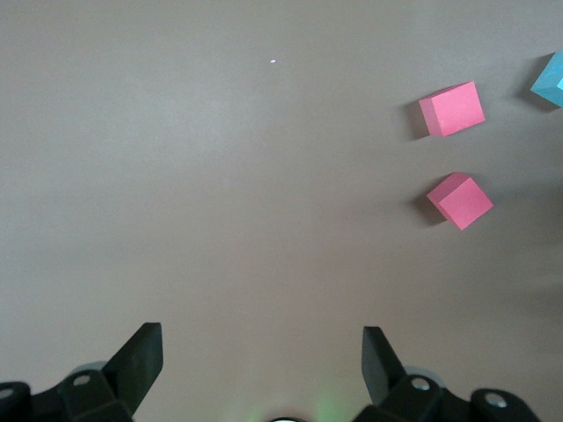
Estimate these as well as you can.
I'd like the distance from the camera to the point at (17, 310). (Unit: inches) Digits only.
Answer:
27.2
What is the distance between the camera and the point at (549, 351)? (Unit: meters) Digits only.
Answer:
0.632
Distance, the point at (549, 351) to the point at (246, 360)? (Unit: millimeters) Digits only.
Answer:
573
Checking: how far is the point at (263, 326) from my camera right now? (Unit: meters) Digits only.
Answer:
0.660
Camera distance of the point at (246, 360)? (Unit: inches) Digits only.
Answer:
26.8
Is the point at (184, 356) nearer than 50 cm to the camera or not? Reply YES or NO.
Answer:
NO
